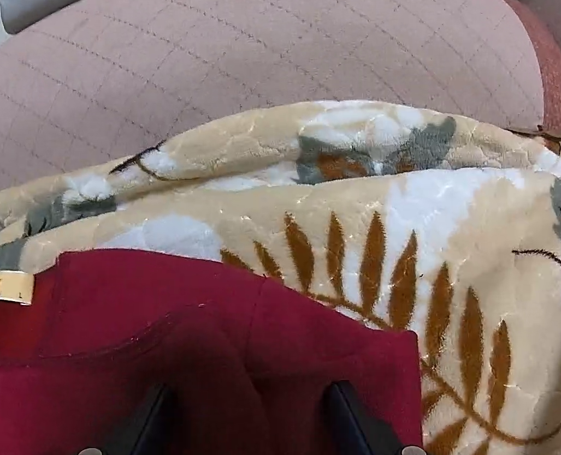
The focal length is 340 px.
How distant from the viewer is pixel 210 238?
156 millimetres

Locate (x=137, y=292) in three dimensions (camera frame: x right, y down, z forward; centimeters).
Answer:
(-6.3, 2.7, 13.8)

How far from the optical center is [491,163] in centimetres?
20.5

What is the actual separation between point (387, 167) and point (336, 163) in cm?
3.4

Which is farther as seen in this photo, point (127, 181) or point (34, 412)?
point (127, 181)

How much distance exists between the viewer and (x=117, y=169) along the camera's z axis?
22.0 cm

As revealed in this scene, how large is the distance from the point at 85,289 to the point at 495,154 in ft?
0.888

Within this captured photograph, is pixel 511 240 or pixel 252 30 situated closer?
pixel 511 240

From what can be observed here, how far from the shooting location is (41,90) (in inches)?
8.60

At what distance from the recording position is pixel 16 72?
0.217 m

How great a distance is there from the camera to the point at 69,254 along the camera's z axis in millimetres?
158

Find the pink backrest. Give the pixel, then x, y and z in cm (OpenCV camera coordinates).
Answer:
[234,83], at (-3.0, -10.5, 22.4)

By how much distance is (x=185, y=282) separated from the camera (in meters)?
0.139

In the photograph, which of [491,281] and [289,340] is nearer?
[289,340]

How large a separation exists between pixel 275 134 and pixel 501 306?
16.3 centimetres

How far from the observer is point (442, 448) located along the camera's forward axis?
0.086m

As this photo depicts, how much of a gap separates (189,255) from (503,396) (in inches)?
5.90

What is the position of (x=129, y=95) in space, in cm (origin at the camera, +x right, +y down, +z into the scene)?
(-10.8, -10.5, 22.3)
